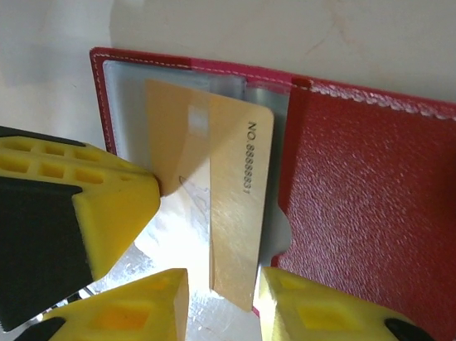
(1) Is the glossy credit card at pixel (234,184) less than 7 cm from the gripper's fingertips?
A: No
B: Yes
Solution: B
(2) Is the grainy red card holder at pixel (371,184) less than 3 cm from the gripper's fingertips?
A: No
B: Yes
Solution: A
